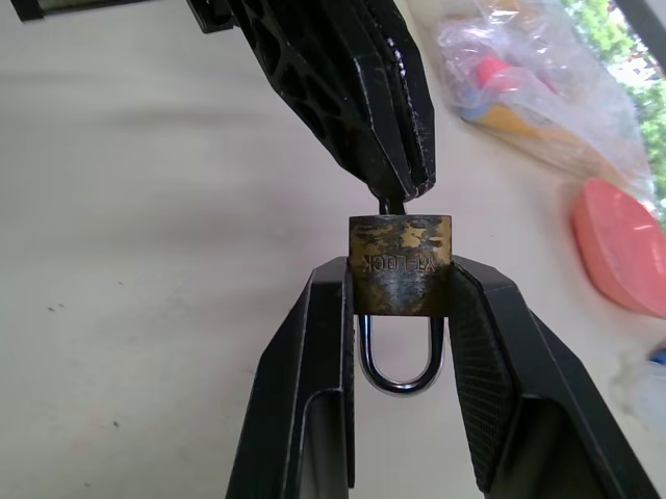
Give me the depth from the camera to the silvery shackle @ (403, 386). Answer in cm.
Roughly 10.4cm from the viewpoint.
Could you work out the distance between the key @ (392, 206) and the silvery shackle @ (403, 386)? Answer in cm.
Looks like 4.6cm.
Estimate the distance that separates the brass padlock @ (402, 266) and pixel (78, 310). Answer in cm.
I get 13.6cm.
